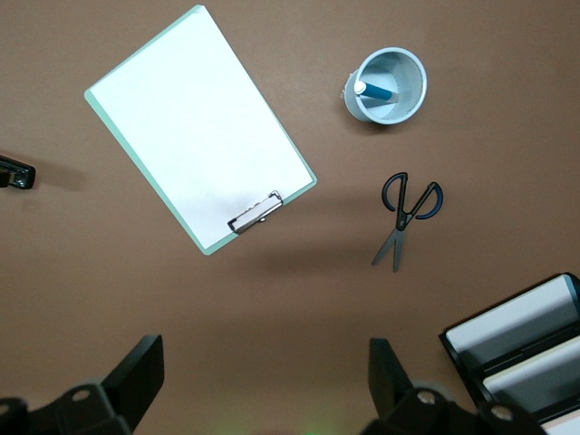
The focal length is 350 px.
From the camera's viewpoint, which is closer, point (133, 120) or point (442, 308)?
point (133, 120)

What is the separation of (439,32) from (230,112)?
12.87 inches

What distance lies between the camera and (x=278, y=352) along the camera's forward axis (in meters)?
0.62

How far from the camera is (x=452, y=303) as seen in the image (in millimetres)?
598

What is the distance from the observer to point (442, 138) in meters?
0.54

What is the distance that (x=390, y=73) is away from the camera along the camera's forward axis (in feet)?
1.66

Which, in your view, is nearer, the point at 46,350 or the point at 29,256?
the point at 29,256

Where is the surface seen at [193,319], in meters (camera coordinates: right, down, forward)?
(-0.171, 0.173, 0.605)

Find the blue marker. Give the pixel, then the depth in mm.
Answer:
[382, 92], 467 mm

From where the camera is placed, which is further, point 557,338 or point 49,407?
point 557,338

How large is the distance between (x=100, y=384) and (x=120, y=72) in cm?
52.0

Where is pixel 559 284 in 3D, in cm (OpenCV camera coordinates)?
(44.1, 10.7, 57.2)

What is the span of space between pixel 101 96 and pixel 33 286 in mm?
344

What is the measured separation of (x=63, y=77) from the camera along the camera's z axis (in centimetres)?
51.6

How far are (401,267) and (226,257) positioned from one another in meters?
0.29

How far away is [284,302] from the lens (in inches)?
23.52

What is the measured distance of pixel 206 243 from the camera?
0.57 metres

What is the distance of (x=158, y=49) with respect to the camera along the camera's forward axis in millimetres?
507
